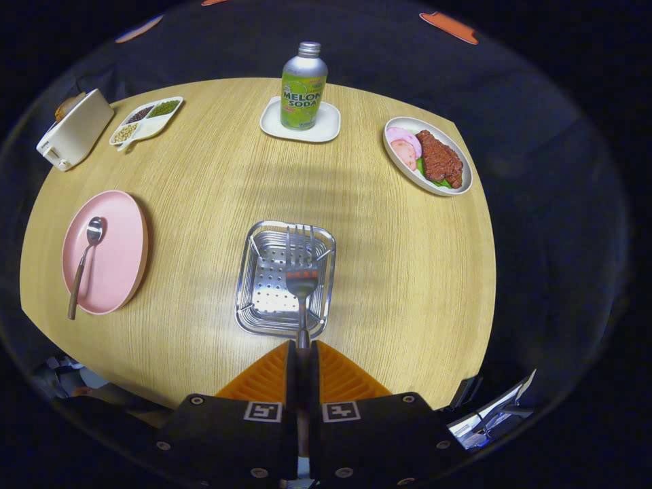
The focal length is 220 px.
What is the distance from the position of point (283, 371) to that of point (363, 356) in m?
0.20

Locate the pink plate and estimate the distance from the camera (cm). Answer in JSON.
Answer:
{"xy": [119, 272], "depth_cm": 21.4}

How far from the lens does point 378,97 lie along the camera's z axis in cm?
40.4

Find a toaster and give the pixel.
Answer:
(73, 130)

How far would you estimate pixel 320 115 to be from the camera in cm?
34.9

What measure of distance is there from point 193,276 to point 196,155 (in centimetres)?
21.9

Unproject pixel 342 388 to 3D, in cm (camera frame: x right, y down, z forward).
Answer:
(1.0, 7.4, 8.0)

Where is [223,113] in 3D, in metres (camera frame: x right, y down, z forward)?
(-0.183, -0.289, 0.318)

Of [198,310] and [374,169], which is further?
[374,169]

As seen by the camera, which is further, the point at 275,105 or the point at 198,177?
the point at 275,105

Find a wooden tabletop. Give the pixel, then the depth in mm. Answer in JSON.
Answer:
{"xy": [407, 285], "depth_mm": 297}

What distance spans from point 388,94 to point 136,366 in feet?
2.90

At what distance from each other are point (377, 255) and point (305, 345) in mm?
198

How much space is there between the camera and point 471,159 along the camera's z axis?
1.351ft

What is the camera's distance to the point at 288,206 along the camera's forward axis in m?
0.29

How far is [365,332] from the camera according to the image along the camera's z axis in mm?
268

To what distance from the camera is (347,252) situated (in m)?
0.29

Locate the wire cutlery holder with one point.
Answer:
(285, 278)

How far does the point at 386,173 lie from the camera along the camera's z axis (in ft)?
1.11

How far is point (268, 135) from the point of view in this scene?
31.9 centimetres

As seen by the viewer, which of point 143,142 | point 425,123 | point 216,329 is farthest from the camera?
point 425,123
